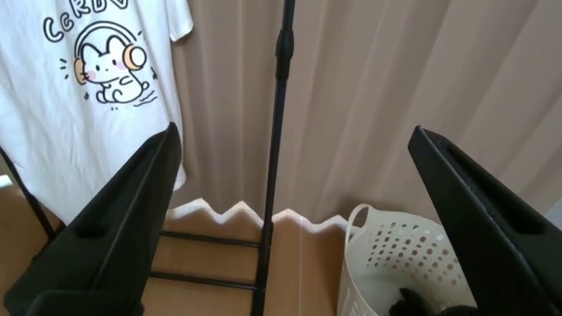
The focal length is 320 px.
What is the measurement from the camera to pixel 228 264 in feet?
3.618

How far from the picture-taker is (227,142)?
101.6 cm

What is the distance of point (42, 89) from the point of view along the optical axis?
548 mm

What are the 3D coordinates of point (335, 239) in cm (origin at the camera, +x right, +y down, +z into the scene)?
(21.3, 32.2, 123.2)

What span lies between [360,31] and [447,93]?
30.1cm

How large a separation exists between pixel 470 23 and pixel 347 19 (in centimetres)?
27.5

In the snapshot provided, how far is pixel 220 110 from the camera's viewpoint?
91.9 centimetres

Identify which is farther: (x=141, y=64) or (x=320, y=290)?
(x=320, y=290)

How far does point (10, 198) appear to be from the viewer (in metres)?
1.225

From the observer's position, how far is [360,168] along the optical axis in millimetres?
1052

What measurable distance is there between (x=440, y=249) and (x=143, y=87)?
95.0cm

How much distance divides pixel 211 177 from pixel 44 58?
2.124 ft

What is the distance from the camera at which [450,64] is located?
0.773m

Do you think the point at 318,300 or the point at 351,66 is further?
the point at 318,300

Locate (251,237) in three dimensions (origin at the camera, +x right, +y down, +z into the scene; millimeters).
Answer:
(-112, 307, 1197)

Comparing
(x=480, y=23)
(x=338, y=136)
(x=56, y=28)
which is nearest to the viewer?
(x=56, y=28)

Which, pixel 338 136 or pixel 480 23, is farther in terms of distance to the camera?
pixel 338 136

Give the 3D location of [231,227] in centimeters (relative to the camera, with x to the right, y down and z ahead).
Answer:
(-19.5, 27.4, 122.9)

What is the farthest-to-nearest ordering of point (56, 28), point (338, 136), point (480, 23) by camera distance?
point (338, 136), point (480, 23), point (56, 28)

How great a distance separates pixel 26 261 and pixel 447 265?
4.535 ft

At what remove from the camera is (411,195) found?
1.119 metres

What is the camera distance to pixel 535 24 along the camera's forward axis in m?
0.704

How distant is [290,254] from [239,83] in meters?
0.649
